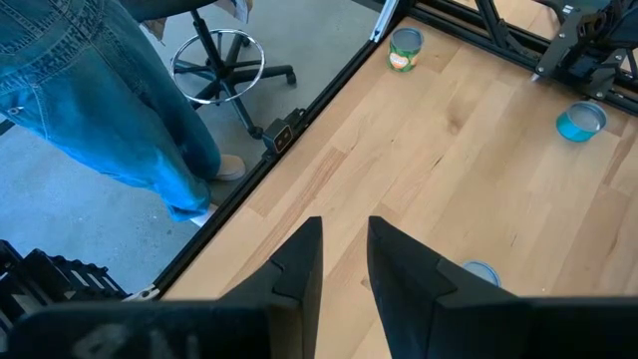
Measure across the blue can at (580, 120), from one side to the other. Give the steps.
Actual size: about 6.2 cm
Opposite edges: (569, 107), (593, 135)
Apparent size = sqrt((593 - 569)^2 + (135 - 107)^2) = 37 px
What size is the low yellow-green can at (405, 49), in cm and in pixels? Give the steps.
Actual size: about 8.1 cm
Opposite edges: (403, 70), (408, 28)
Apparent size = sqrt((408 - 403)^2 + (70 - 28)^2) = 42 px
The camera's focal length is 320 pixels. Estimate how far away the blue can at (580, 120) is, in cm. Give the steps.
Depth = focal length * actual size / apparent size = 320 * 6.2 / 37 = 53.6 cm
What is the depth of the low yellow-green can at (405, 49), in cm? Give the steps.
Depth = focal length * actual size / apparent size = 320 * 8.1 / 42 = 61.7 cm
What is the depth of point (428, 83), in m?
0.65
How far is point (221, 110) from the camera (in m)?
1.63
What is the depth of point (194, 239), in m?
0.54
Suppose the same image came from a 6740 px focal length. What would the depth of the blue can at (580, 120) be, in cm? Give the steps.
Depth = focal length * actual size / apparent size = 6740 * 6.2 / 37 = 1129.4 cm
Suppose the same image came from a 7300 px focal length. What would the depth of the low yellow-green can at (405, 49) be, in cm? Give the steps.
Depth = focal length * actual size / apparent size = 7300 * 8.1 / 42 = 1407.9 cm
